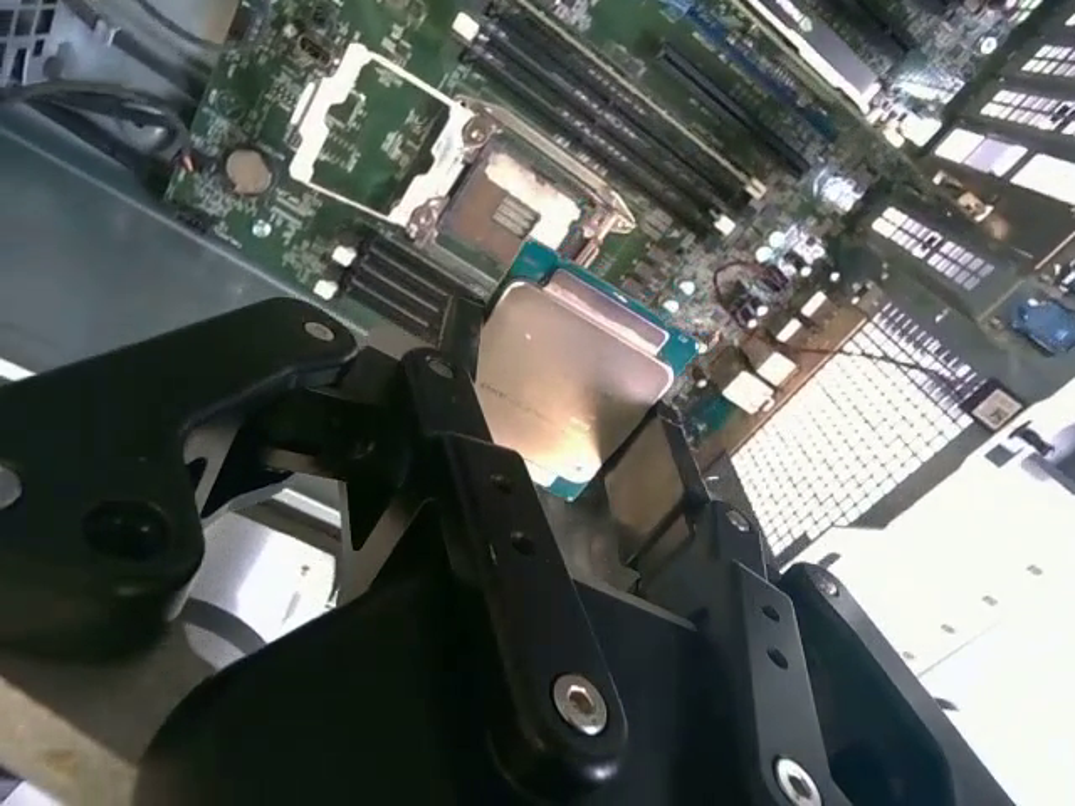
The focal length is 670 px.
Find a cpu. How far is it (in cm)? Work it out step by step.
Pixel: (570, 383)
Edges: (484, 327), (635, 423)
Apparent size = √((635 - 484)² + (423 - 327)²) = 179 px
Physical size ≈ 4.0 cm
Depth = focal length · physical size / apparent size = 670 · 4.0 / 179 = 15.0 cm
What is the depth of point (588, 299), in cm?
13.4
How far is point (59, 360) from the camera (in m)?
0.209
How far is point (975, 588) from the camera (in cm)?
51.5
